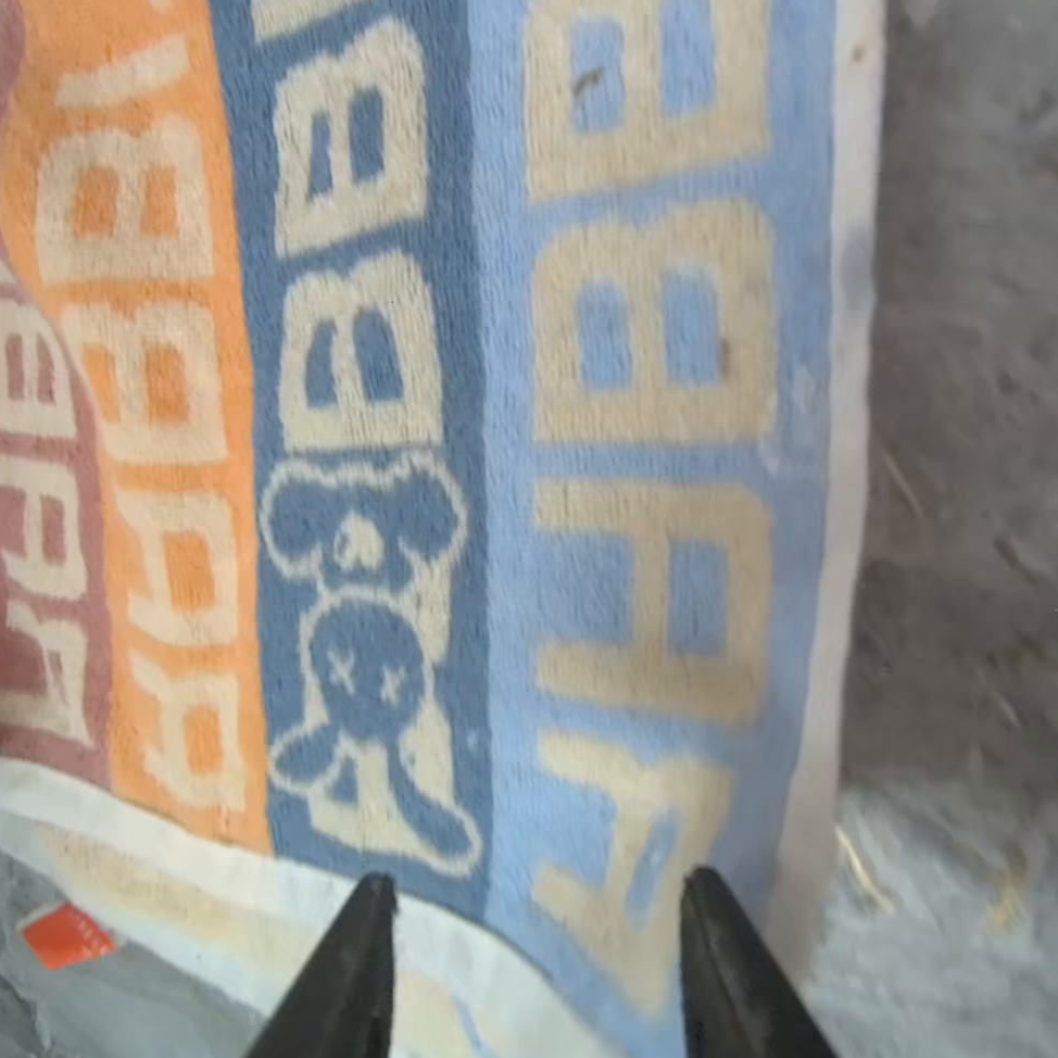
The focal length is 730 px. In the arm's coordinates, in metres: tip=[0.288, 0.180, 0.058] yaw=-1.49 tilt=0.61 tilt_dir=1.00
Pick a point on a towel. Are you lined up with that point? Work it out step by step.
Towel: pixel (380, 167)
Where the gripper would land, going straight down: (635, 784)
Gap right in the picture ≈ -0.049 m
Gap up in the picture ≈ 0.102 m
Picture right, in the arm's axes = (cos(yaw), sin(yaw)) = (cos(-1.49), sin(-1.49)) = (0.081, -0.997)
Picture up, in the arm's axes = (-sin(yaw), cos(yaw)) = (0.997, 0.081)
Move = gap right * picture right + gap up * picture up = -0.049 * (0.081, -0.997) + 0.102 * (0.997, 0.081) = (0.098, 0.057) m
Target = tip + move = (0.288, 0.180) + (0.098, 0.057) = (0.386, 0.237) m
Distance to move = sqrt(0.098^2 + 0.057^2) = 0.113 m
Lined up (within 0.02 m)? 0.113 >= 0.02, so no
